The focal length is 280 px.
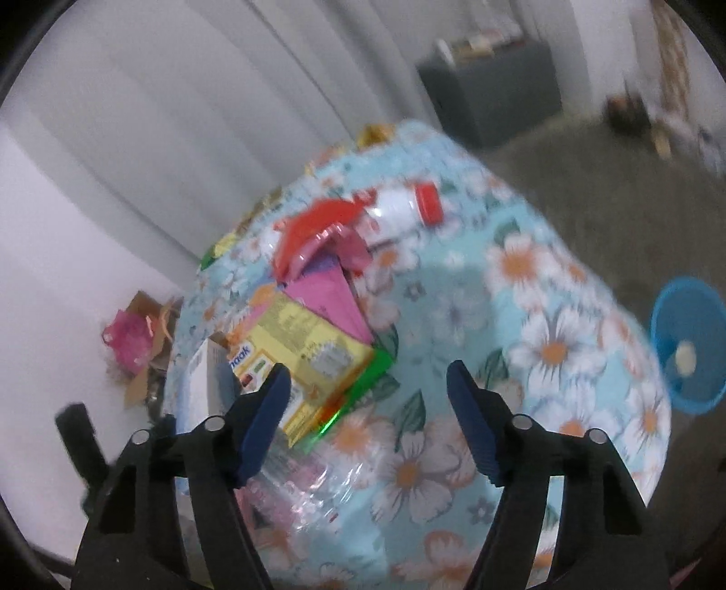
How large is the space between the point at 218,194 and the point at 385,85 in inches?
29.72

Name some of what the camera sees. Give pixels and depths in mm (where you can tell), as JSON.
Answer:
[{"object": "grey cabinet", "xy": [495, 91], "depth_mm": 725}, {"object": "red wrapper", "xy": [318, 223]}, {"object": "yellow box", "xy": [309, 350], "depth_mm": 201}, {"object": "clear plastic wrapper", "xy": [309, 490]}, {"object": "pink box", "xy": [336, 300]}, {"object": "blue basket", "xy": [690, 345]}]

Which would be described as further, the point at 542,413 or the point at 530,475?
the point at 542,413

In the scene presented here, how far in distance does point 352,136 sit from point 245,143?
1.321ft

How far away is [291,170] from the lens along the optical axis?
96.8 cm

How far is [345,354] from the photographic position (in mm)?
197

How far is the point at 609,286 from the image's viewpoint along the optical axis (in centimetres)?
48.4

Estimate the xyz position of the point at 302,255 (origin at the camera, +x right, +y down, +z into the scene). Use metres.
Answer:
(-0.059, -0.038, 0.243)

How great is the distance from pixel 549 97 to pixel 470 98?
1.338 ft

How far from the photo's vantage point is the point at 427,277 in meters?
0.257

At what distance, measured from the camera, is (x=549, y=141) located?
0.760 metres

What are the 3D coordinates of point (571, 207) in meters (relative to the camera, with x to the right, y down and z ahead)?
(0.577, -0.259, 0.620)

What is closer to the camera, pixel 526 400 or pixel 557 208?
pixel 526 400

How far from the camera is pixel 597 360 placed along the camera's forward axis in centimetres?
15.0

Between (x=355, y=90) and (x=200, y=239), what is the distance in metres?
0.855

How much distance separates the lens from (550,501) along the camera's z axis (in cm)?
11.8

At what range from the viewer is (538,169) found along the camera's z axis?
0.736 meters

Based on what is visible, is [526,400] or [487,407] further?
[526,400]
